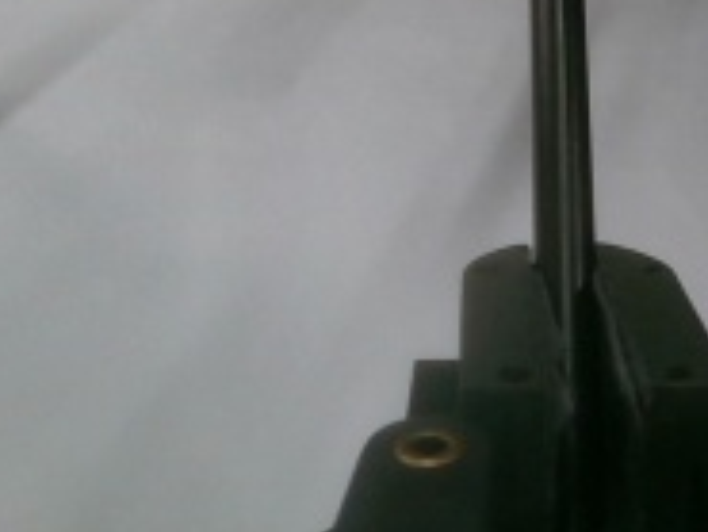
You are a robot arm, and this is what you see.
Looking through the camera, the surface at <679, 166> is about 24.7 centimetres away.
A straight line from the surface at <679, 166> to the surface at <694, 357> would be 18.5 centimetres long.
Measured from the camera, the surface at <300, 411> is 18.9 centimetres away.
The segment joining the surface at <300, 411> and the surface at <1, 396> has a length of 6.2 centimetres.
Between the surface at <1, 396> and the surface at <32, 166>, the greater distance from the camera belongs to the surface at <32, 166>.
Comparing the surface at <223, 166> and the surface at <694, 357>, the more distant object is the surface at <223, 166>.
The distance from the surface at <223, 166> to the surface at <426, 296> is 6.8 centimetres.
